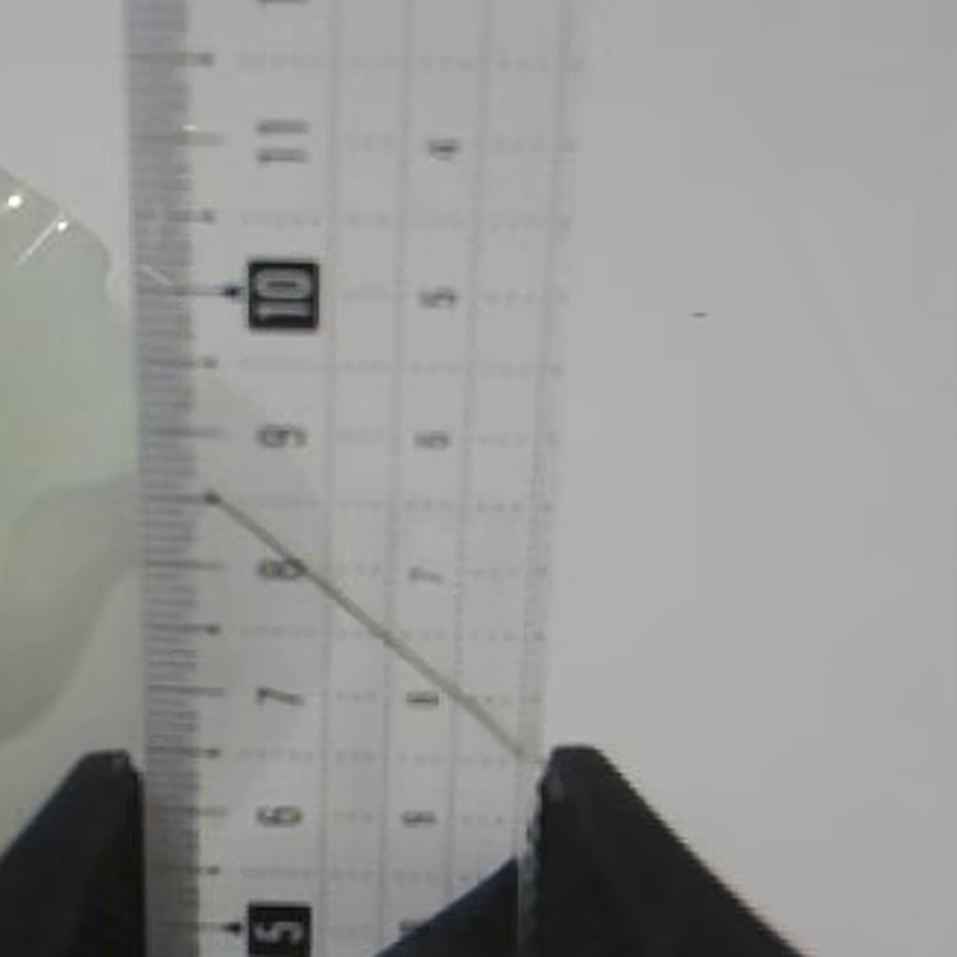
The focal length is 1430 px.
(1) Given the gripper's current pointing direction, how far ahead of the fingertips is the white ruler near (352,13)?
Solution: approximately 0.3 inches
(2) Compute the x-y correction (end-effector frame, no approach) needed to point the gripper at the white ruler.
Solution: right: 0.1 inches, up: 2.4 inches
